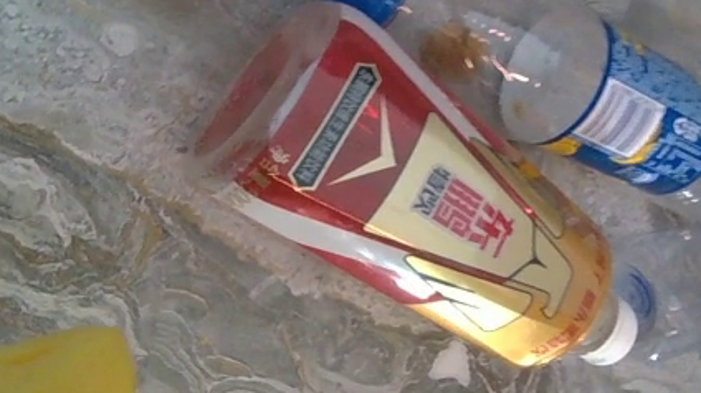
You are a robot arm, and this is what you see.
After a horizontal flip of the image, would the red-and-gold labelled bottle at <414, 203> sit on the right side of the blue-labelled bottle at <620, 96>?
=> Yes.
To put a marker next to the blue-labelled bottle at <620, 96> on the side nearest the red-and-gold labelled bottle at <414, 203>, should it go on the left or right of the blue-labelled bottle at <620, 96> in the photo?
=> Left.
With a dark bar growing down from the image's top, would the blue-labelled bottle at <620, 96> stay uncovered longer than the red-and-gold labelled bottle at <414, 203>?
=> No.
